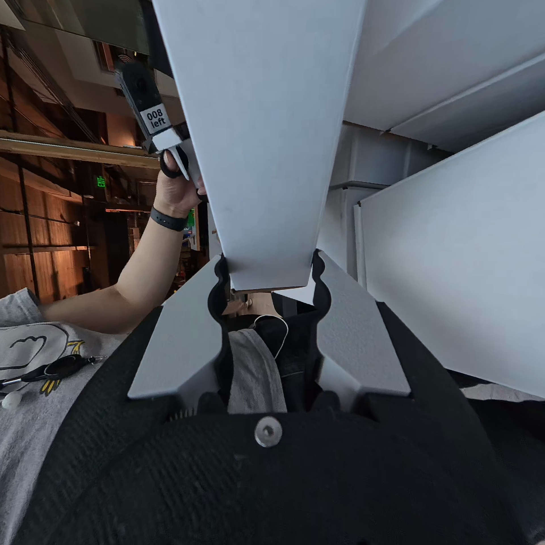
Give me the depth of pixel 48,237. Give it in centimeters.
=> Maybe 470.1 centimeters.
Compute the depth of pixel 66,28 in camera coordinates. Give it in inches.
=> Close to 103.0 inches.
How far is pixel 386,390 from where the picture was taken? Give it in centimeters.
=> The depth is 6.2 centimeters.
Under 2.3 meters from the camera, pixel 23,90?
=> No
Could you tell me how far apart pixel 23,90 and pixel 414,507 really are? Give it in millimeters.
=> roughly 6755 millimeters
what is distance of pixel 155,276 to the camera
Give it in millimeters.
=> Maybe 412 millimeters.
